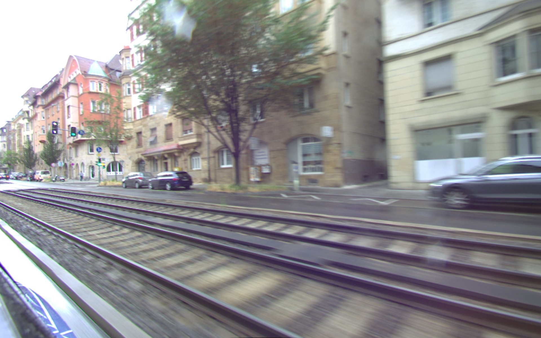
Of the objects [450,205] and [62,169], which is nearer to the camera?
[450,205]

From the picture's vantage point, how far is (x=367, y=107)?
67.7ft

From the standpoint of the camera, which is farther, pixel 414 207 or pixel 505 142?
pixel 505 142

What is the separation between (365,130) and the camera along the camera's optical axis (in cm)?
2013

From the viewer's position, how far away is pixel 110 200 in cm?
1623

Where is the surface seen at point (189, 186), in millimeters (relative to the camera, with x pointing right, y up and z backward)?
(-5882, -1344, -21474)

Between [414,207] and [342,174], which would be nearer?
[414,207]

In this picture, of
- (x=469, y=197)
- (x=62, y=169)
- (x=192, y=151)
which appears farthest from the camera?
(x=62, y=169)

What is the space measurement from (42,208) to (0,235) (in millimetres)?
7703

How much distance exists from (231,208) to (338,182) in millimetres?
8563

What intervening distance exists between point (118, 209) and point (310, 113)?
10228 mm

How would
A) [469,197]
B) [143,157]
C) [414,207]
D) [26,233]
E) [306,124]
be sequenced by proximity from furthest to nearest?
[143,157], [306,124], [414,207], [469,197], [26,233]

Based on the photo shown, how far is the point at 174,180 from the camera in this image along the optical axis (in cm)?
2072

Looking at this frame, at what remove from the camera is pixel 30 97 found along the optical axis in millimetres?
76877

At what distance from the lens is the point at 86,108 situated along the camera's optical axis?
4732 cm

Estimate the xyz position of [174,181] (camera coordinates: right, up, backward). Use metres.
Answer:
(-6.75, -0.99, -20.69)

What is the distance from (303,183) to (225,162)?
8.39m

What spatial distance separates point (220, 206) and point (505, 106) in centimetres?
1251

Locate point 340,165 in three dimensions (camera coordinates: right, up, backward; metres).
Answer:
(4.48, 0.14, -17.01)

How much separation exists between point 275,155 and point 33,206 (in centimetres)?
1436

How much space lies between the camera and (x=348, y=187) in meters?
17.6

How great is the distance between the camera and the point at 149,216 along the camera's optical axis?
9972 mm

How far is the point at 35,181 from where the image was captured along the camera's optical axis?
2053 inches
